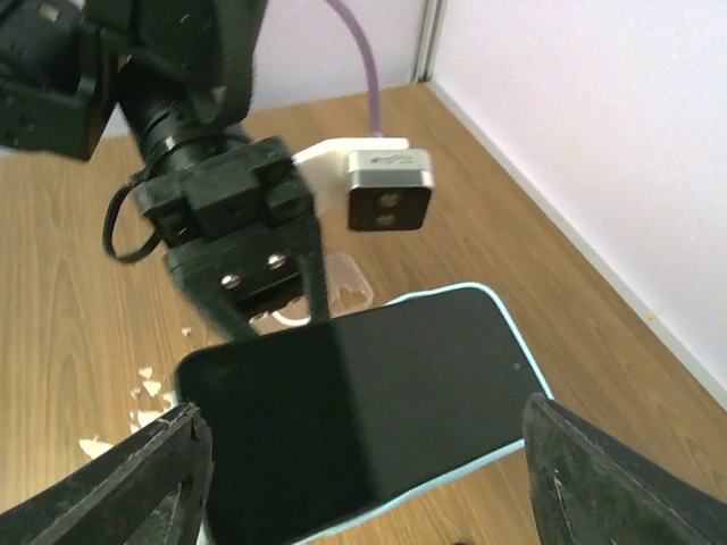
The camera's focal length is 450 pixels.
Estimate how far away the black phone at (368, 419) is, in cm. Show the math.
Real size ≈ 7.4 cm
Edges: (343, 317), (391, 506)
Size in pixels = √((391 - 343)² + (506 - 317)²) = 195 px
Depth = focal length · real size / size in pixels = 450 · 7.4 / 195 = 17.1 cm
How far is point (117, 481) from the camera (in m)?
0.06
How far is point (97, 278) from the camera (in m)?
0.47
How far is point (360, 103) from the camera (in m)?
0.71
